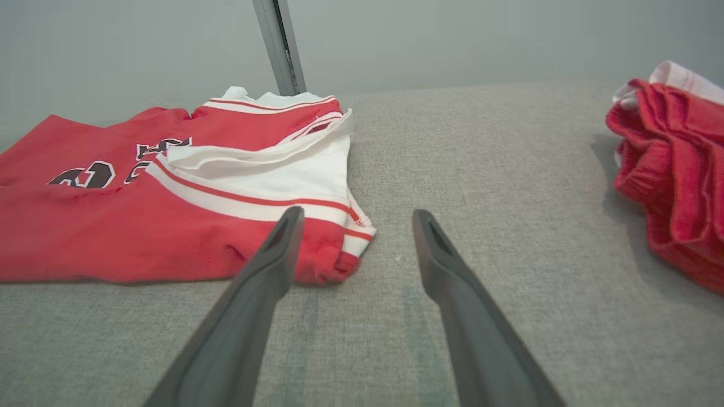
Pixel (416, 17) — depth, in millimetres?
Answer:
approximately 522 mm
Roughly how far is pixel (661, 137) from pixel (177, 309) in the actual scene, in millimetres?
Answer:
approximately 268 mm
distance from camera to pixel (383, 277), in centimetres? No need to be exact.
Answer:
approximately 14 cm
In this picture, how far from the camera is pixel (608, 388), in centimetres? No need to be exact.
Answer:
approximately 10 cm
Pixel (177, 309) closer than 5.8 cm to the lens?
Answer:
no
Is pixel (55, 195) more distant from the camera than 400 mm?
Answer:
no
